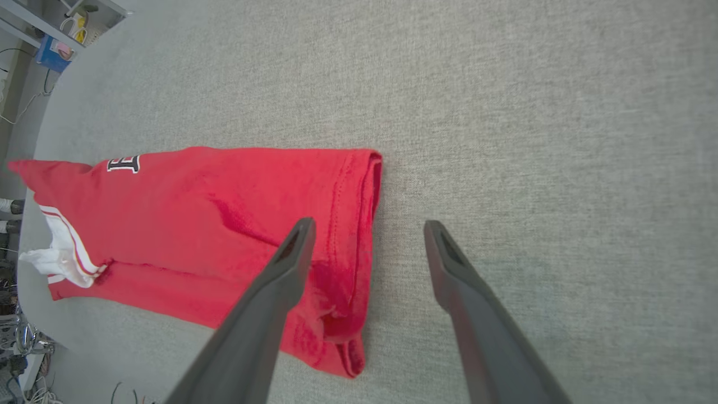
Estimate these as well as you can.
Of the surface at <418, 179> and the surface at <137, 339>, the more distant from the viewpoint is the surface at <137, 339>.
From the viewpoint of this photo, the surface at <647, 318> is 105mm away.
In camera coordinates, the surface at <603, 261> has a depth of 113mm.
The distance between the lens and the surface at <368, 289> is 143mm.
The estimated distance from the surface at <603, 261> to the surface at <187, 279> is 255mm.
